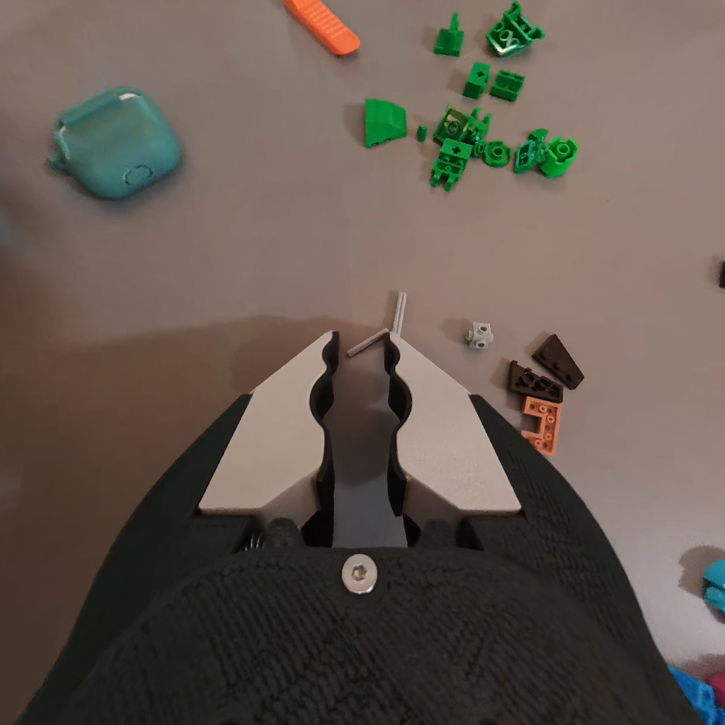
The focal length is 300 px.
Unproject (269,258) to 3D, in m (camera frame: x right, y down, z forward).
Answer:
(-0.051, -0.057, 0.167)

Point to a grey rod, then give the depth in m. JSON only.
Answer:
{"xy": [368, 342], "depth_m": 0.154}

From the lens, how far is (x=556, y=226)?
0.165 m

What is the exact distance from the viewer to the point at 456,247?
16.5cm

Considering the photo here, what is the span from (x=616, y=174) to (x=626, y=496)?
0.560 ft

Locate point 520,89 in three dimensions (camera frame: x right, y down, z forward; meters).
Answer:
(0.095, -0.165, 0.184)

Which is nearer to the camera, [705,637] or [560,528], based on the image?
[560,528]

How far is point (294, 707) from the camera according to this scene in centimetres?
3.8

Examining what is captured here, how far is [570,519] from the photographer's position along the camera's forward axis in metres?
0.062

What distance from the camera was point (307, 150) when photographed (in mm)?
180

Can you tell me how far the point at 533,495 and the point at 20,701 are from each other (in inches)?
8.79

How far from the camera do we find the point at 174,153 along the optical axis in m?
0.168

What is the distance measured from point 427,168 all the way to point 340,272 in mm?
81

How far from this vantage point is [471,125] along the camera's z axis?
17.2 cm

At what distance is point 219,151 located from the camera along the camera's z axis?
18.2cm

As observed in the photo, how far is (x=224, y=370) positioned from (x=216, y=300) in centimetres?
3.9

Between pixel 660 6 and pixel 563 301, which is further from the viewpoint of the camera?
pixel 660 6

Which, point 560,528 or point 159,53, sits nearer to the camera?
point 560,528
